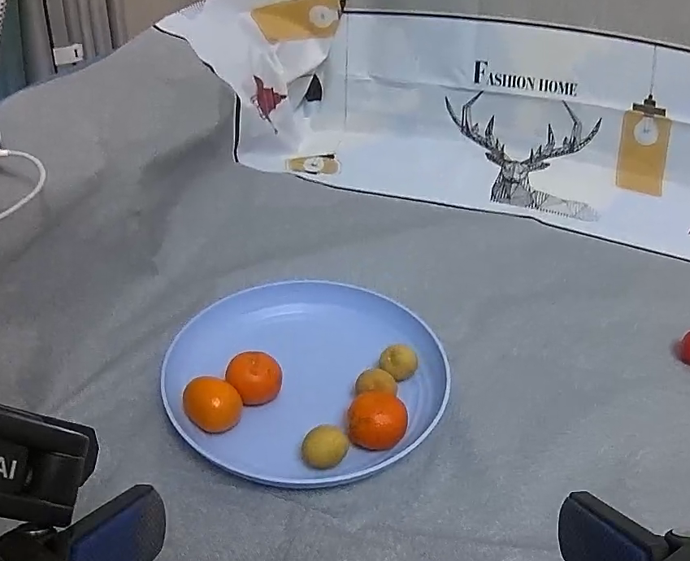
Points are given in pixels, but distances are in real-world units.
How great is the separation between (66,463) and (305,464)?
258 mm

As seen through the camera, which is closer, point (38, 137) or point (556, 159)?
point (38, 137)

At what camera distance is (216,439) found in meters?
0.38

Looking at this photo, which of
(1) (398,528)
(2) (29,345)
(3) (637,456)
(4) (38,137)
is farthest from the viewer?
(4) (38,137)

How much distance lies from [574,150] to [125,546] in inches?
27.87

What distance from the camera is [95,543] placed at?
96mm

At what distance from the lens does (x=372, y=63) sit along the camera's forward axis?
74.2 cm

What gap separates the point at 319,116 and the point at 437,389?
1.621 ft

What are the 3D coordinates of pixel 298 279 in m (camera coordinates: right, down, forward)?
(-0.039, -0.001, 0.515)

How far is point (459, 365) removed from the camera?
45.0 cm

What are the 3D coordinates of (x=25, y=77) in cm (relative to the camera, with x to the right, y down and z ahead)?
(-53.4, -35.4, 88.6)

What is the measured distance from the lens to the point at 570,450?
1.230ft

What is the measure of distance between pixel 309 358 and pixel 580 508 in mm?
337

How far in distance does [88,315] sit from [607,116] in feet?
1.98

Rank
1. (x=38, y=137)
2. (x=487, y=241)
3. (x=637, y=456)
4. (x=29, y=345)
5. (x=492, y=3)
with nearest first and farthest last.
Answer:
(x=637, y=456) → (x=29, y=345) → (x=38, y=137) → (x=487, y=241) → (x=492, y=3)

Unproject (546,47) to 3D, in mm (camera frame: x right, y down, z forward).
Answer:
(236, -284, 663)

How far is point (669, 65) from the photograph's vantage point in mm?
614

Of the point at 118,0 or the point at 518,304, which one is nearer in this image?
the point at 518,304

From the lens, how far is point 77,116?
477mm

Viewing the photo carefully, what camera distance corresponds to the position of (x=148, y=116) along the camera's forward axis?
0.53 metres

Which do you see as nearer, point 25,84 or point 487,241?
point 487,241

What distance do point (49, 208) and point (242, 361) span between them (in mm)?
191

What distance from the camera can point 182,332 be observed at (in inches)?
17.06
